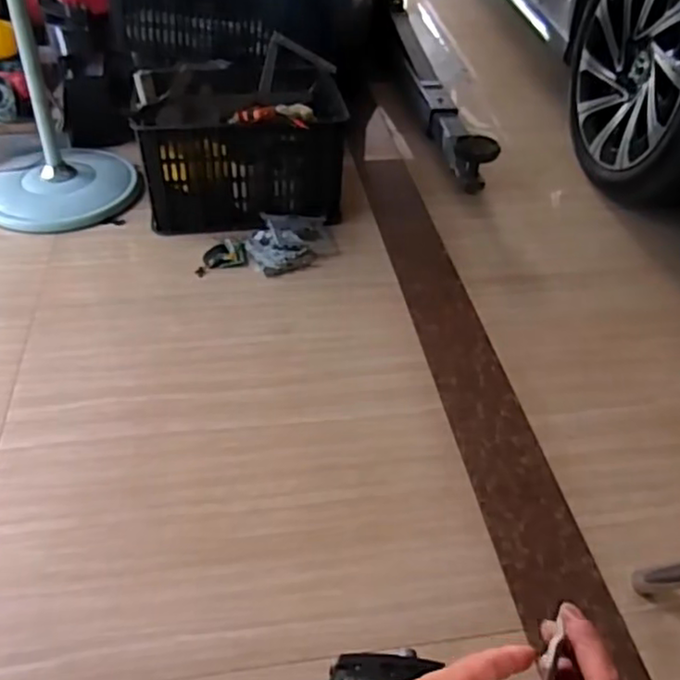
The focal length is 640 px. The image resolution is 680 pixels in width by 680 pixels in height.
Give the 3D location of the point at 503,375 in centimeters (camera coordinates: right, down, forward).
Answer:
(33.5, 7.3, 131.5)

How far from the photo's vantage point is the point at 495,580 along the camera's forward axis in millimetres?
977

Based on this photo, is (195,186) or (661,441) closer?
(661,441)

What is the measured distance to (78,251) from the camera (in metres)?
1.599

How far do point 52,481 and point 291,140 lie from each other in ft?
3.084

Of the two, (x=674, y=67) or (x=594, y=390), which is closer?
(x=594, y=390)

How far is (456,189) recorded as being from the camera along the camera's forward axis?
1.897m

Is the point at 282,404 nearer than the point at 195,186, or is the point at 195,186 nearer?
the point at 282,404

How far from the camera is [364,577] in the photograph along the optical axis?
38.98 inches

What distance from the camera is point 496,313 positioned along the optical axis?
1453 mm

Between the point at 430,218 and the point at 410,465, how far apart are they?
33.42 inches

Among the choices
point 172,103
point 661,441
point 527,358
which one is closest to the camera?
point 661,441

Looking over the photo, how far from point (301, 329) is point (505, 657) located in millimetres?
1023

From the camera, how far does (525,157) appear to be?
2.462m

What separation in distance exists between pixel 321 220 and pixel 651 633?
45.22 inches

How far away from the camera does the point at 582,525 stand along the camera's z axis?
1073mm

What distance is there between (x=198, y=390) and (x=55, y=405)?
266mm

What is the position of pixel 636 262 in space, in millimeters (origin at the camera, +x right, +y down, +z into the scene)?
(789, -206, 1704)

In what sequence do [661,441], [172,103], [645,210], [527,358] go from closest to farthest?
[661,441], [527,358], [172,103], [645,210]

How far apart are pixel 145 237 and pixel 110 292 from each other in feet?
0.731

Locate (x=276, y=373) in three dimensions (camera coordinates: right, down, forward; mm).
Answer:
(-130, 69, 1315)

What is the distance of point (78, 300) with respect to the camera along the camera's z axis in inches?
56.54

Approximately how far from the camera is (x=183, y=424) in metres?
1.211
